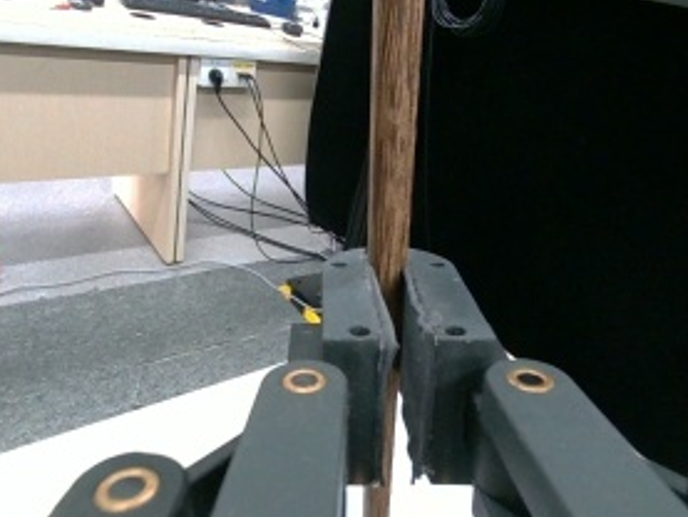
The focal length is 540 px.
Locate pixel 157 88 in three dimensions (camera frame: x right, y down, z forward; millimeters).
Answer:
(-510, -466, 1462)

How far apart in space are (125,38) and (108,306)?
2.398 ft

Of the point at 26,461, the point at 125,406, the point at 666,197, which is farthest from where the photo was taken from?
the point at 125,406

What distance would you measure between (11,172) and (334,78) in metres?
0.879

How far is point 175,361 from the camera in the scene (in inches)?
55.14

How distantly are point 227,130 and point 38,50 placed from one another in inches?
21.53

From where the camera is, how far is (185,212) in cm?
172.7

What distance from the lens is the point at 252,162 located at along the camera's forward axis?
5.765 feet

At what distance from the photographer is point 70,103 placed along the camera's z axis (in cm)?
135.1

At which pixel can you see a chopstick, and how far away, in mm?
[393, 118], 90 mm

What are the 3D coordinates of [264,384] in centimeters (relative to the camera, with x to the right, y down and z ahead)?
(-1.0, 1.6, 6.9)

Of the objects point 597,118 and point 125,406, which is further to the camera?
point 125,406

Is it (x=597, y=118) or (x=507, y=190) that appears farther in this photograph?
(x=507, y=190)

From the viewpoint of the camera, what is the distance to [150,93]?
1456 mm

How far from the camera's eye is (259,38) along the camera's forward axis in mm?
1586

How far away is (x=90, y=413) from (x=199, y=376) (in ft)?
0.879

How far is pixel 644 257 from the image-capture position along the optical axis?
43.64 inches

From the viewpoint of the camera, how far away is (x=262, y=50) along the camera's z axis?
1.533 m
